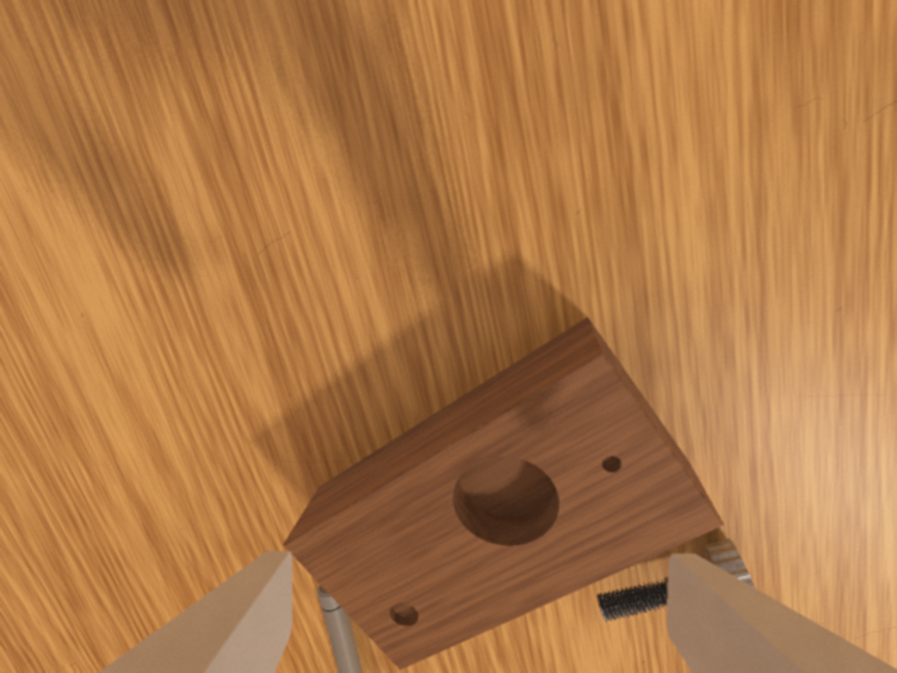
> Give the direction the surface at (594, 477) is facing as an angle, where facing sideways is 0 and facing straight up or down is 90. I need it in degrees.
~90 deg
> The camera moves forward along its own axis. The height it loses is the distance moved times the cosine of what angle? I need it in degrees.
~21 deg
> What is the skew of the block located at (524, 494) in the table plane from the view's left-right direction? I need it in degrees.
~37 deg
